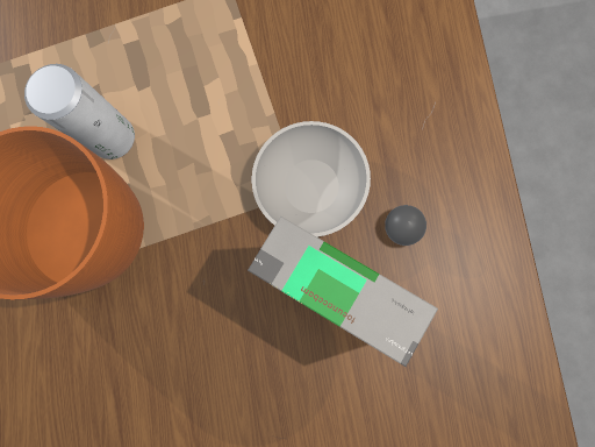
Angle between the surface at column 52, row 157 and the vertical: 6°
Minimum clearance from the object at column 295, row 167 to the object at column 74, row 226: 12 centimeters
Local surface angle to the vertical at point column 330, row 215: 50°
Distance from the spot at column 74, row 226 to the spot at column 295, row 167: 26 centimeters
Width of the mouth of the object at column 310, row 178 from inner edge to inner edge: 12 centimeters
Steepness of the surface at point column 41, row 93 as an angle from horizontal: 0°
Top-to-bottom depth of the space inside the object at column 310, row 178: 4 centimeters
